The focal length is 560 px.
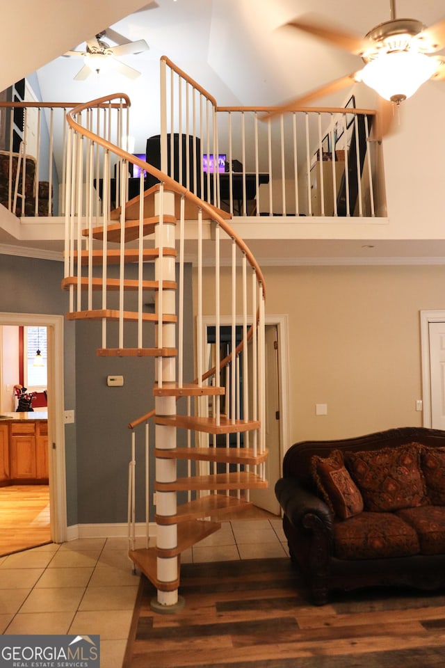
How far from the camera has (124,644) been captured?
10.4 ft

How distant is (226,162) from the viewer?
586 cm

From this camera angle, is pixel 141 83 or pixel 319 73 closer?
pixel 319 73

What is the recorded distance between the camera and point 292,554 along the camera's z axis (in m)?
4.26

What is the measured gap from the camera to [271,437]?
584 centimetres

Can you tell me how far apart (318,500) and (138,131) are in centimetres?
558

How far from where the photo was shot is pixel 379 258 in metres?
5.65

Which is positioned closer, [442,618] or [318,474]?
[442,618]

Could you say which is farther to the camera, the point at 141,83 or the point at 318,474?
the point at 141,83

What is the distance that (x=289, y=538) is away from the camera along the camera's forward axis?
425cm

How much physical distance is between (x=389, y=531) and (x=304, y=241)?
93.5 inches

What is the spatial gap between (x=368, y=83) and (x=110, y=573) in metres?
3.77

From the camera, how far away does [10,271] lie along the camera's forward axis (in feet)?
15.7

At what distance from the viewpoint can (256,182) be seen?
15.4 ft

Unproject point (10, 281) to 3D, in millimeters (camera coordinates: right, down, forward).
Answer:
(-1825, -451, 4773)

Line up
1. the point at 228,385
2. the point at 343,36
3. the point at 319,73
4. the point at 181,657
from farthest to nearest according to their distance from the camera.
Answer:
the point at 319,73, the point at 228,385, the point at 181,657, the point at 343,36

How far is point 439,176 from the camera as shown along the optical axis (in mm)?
4754

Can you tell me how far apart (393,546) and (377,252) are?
2.77 m

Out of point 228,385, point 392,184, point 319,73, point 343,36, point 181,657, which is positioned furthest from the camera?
point 319,73

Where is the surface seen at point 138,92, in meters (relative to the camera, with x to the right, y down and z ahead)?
(-1.08, -3.07, 7.07)

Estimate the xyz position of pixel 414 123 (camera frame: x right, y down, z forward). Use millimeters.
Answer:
(1627, -1786, 4719)

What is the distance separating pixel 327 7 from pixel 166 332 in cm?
350

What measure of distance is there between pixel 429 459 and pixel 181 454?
6.99 ft
